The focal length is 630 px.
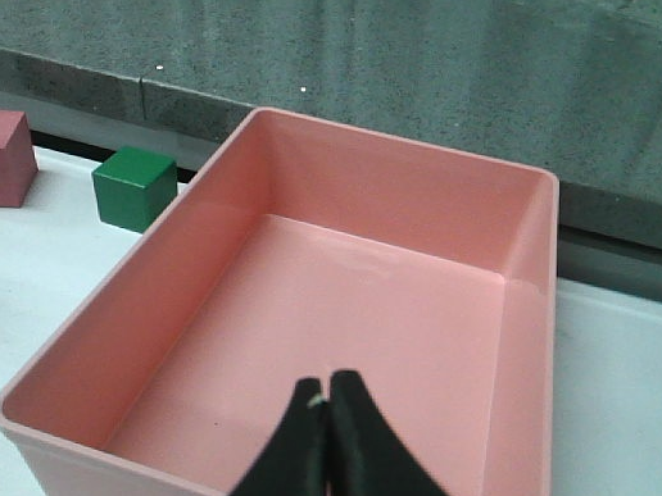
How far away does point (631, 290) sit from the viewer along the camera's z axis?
532 millimetres

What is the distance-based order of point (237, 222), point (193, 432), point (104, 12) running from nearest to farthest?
point (193, 432) → point (237, 222) → point (104, 12)

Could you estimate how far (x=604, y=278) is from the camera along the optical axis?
533 millimetres

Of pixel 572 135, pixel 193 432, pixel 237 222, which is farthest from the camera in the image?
pixel 572 135

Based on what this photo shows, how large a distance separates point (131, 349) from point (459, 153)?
0.895 ft

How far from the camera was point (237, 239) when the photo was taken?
508 millimetres

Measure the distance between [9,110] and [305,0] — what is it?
34.9 centimetres

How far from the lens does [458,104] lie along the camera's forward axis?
1.859ft

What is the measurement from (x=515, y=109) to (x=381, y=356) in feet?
0.881

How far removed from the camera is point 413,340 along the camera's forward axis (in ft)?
1.513

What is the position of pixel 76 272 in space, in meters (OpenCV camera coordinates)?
(-0.196, 0.019, 0.487)

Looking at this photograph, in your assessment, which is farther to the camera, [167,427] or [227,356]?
[227,356]

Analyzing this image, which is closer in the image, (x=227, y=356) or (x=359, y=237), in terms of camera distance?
(x=227, y=356)

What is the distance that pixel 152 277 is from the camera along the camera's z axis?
38.1 centimetres

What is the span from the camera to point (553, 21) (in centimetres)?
76.6

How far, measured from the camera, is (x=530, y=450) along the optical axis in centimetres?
30.9

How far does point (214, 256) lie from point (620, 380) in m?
0.307

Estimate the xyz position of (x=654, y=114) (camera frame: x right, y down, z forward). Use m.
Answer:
(0.298, -0.123, 0.590)

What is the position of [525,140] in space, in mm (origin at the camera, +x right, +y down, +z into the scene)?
(160, -89, 526)

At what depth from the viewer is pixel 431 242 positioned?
1.740ft

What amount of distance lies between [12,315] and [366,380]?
25.4cm

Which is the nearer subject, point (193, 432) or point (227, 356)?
point (193, 432)

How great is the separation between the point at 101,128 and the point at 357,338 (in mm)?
312
